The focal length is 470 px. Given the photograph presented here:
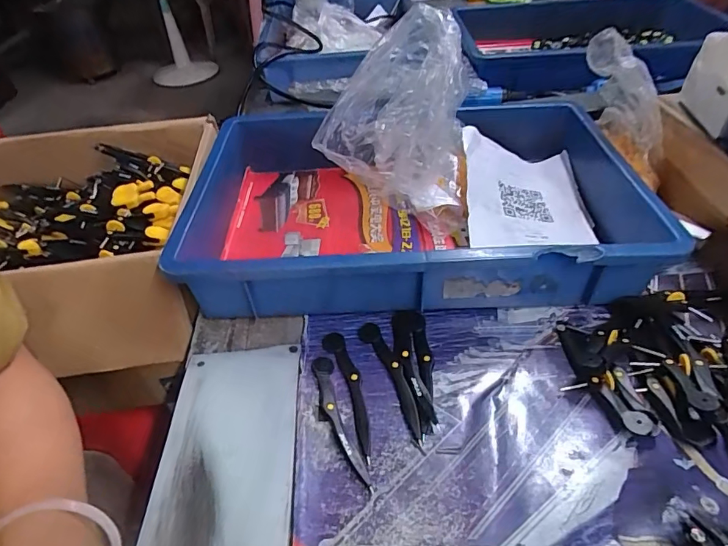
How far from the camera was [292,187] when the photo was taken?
0.581 m

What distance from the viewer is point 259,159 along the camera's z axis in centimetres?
58.9

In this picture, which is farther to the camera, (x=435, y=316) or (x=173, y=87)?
(x=173, y=87)

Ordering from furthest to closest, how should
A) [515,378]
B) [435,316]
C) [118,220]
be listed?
[118,220]
[435,316]
[515,378]

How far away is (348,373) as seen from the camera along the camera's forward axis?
0.379 metres

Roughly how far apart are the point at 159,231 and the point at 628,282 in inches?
17.60

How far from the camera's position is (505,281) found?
394mm

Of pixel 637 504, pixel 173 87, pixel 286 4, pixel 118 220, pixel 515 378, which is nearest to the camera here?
pixel 637 504

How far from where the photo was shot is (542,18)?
0.861 metres

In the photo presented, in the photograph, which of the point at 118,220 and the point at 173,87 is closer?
the point at 118,220

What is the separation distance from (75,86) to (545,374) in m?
2.547

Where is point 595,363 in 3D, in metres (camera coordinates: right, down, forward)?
(0.174, 0.068, 0.351)

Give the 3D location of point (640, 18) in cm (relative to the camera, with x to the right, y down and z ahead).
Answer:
(49.4, -45.3, 82.9)

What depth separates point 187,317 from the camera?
44.1 centimetres

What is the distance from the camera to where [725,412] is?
1.027ft

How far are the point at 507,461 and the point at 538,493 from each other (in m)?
0.027

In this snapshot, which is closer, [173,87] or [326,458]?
[326,458]

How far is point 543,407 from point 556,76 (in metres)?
0.547

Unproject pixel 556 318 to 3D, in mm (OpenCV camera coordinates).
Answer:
(173, 41, 418)

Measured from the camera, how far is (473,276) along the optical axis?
38.9 cm

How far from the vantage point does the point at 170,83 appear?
7.281 feet

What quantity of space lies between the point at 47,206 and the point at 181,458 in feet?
1.361

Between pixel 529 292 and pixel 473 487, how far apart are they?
0.573 feet
